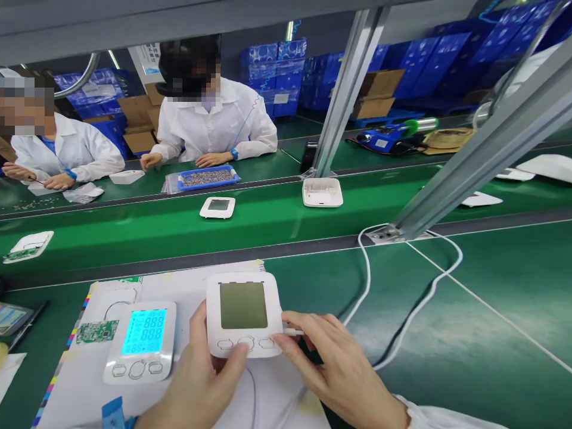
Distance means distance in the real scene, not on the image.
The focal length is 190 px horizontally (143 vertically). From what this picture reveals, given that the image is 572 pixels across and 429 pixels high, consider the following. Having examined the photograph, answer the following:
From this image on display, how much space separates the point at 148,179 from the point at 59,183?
1.160 ft

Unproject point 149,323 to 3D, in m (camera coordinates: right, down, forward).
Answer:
(-0.210, 0.236, 0.254)

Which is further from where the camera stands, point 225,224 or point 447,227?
point 447,227

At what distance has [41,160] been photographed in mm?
584

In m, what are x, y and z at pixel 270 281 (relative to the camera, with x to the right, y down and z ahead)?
(-0.021, 0.120, 0.265)

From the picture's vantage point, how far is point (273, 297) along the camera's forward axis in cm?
25.6

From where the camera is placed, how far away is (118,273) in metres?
0.304

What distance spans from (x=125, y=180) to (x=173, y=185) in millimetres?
249

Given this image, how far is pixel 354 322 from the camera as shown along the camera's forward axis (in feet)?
1.142

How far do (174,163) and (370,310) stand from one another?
1.106 meters

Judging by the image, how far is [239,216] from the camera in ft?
1.726

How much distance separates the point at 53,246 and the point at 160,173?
2.094 ft

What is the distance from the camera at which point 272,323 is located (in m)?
0.245

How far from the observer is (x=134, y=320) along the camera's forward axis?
250mm

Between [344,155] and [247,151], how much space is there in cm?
49.0

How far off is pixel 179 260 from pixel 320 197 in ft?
1.478

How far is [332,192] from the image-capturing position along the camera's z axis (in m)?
0.638

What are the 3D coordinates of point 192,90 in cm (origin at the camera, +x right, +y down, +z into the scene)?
(-27.4, -50.6, 52.7)

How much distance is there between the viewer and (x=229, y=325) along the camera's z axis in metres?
0.280
